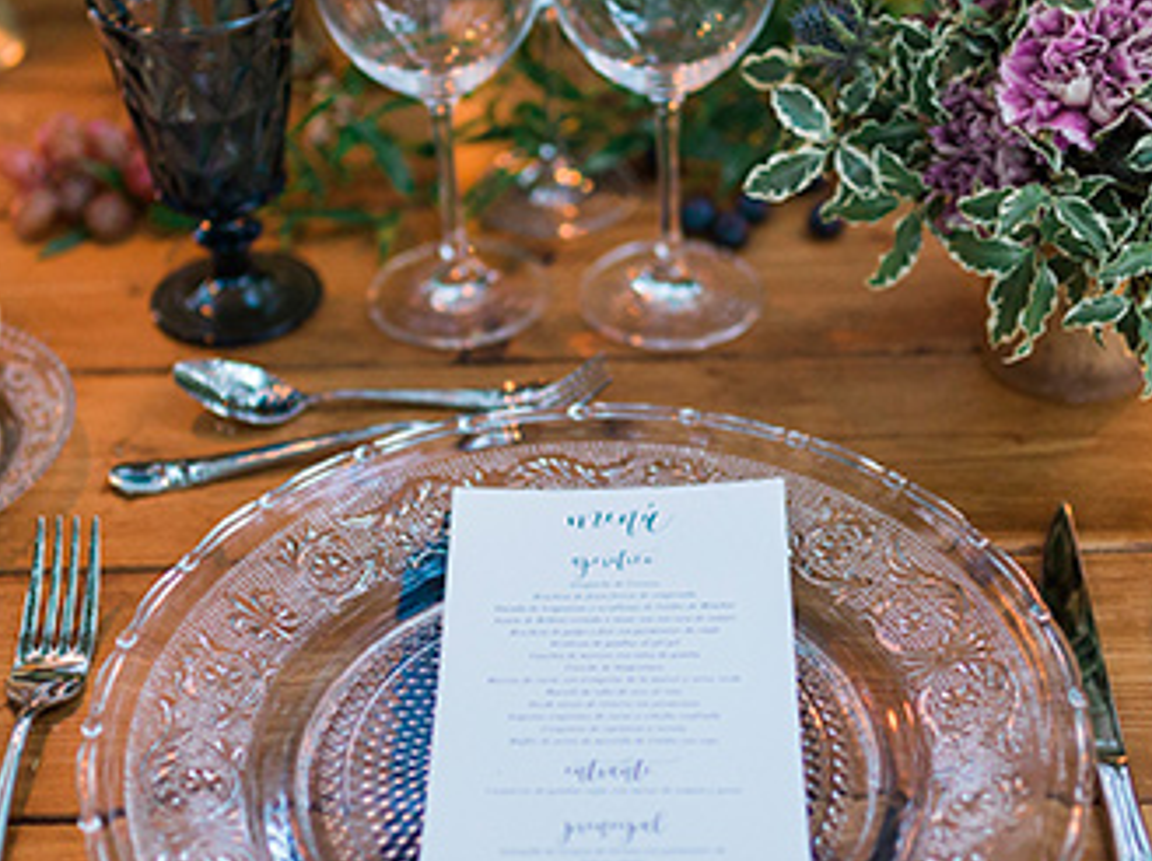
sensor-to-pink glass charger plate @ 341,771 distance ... 74.3 cm
